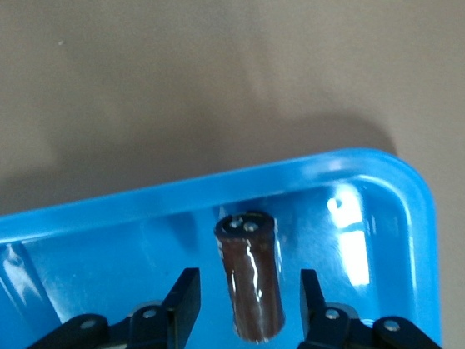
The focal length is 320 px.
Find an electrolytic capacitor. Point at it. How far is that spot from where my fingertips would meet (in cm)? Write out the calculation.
Where the fingertips would meet: pixel (249, 297), depth ≈ 16.4 cm
Electrolytic capacitor: pixel (250, 276), depth ≈ 14.5 cm
Forward = object depth - fingertip depth = 14.5 - 16.4 = -1.9 cm
Right of the fingertips ≈ 0.2 cm
Down from the fingertips ≈ -1.7 cm
Total distance = √(forward² + right² + down²) = √((-1.9)² + 0.2² + (-1.7)²) = 2.6 cm
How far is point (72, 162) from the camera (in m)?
0.168
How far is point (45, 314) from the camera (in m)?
0.198
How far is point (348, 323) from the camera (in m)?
0.112
